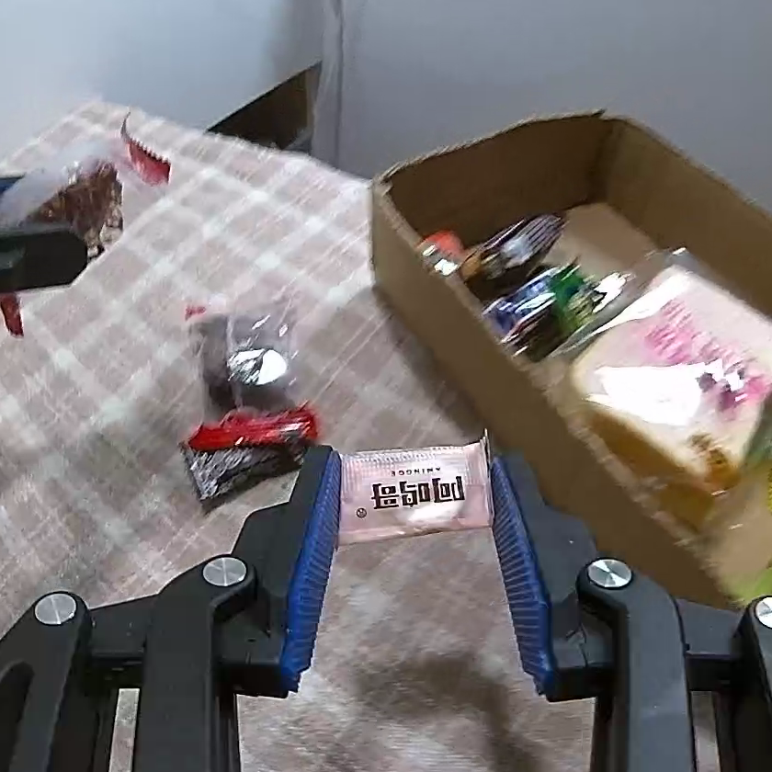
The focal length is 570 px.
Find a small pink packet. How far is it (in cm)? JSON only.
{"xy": [393, 493], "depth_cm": 12.2}
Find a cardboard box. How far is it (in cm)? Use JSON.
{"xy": [628, 195], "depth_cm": 31.4}
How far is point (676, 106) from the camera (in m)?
0.568
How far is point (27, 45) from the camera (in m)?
0.375
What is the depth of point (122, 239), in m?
0.309
